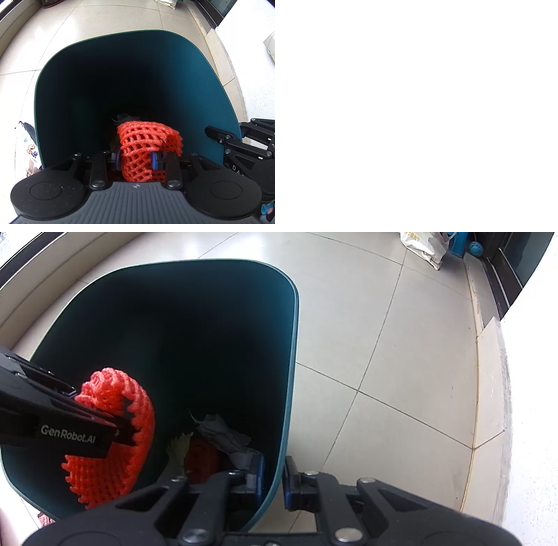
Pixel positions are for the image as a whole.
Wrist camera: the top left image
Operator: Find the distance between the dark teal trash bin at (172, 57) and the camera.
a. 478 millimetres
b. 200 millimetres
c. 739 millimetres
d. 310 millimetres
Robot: b
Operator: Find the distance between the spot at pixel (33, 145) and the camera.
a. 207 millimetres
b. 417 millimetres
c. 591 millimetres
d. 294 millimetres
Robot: d
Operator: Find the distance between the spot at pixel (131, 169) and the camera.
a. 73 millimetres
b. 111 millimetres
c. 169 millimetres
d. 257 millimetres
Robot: b
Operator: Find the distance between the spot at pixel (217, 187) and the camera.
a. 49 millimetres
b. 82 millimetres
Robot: a
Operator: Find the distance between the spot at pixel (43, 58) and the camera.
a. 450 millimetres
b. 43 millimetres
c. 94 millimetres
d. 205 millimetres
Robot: a
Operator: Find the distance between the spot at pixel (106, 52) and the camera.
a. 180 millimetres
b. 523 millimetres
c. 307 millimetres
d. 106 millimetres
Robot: a
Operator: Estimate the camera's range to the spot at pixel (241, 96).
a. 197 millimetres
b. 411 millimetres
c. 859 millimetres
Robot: b
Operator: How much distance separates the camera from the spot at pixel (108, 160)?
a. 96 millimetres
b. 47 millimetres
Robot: a
